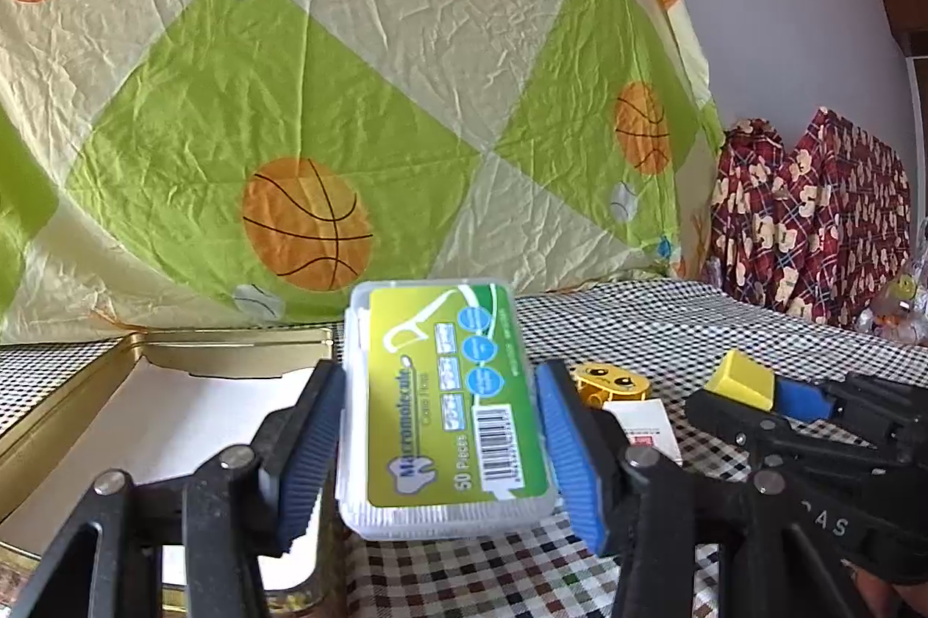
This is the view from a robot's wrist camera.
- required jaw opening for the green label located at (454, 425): 4.2 centimetres.
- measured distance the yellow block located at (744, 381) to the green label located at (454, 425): 14.2 centimetres.
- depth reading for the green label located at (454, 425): 10.6 centimetres.
